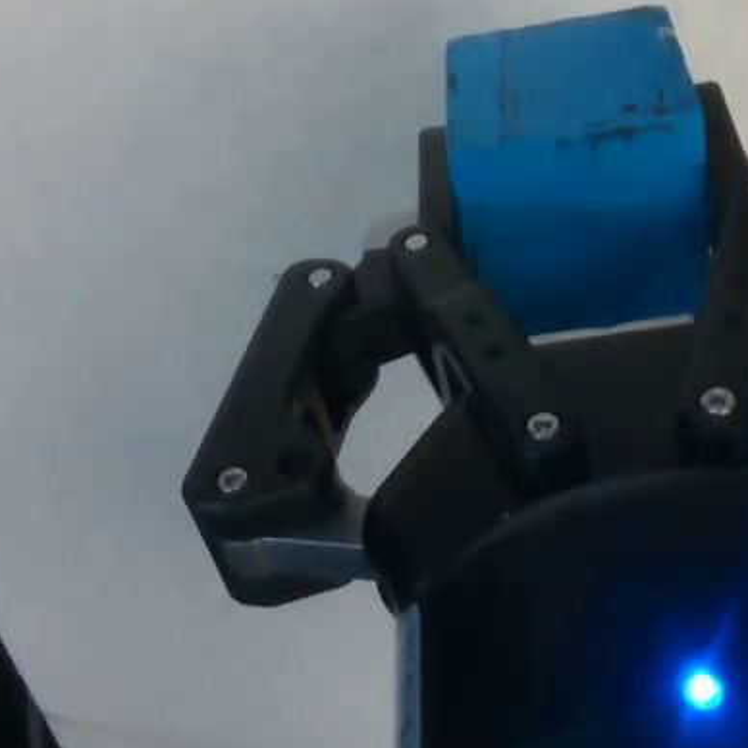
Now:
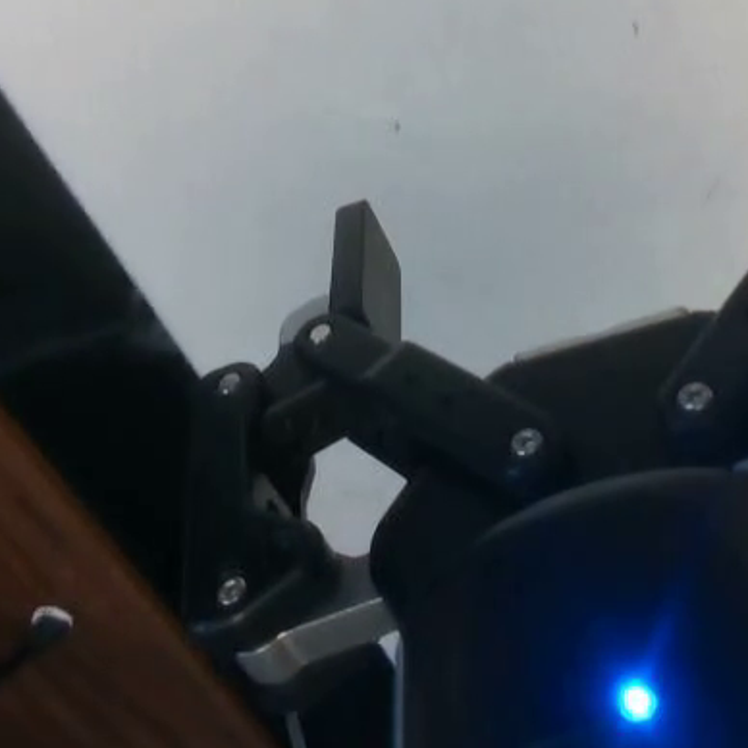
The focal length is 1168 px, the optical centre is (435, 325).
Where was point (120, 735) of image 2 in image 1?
out of view
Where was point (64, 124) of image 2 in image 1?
out of view
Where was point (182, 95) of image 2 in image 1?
[5, 223]
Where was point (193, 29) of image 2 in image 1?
[37, 147]
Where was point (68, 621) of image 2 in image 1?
out of view
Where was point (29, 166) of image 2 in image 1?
out of view
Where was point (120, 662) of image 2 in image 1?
out of view
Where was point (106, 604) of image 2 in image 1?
out of view
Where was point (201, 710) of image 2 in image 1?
out of view
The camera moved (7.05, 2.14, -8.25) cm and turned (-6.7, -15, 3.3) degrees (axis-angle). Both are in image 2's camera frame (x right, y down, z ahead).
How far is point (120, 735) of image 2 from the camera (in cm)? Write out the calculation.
Same point in image 1: out of view, so can't triangulate
Depth by eye ≈ 110.2 cm
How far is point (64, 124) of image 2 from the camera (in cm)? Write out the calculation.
Same point in image 1: out of view, so can't triangulate
Depth by eye ≈ 55.8 cm
